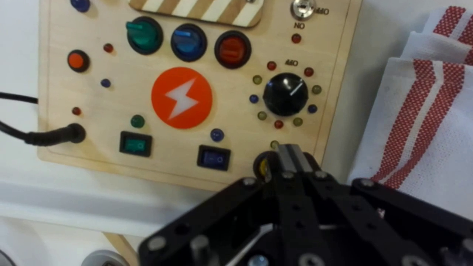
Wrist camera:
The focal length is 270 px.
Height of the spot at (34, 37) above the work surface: 0 millimetres
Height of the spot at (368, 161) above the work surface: 20 millimetres
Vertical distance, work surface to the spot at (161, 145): 27 millimetres
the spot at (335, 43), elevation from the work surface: 27 millimetres
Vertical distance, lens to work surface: 199 millimetres
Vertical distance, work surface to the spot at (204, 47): 28 millimetres
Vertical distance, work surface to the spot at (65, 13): 25 millimetres
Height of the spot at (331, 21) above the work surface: 27 millimetres
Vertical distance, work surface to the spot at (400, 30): 0 millimetres
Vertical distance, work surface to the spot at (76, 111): 28 millimetres
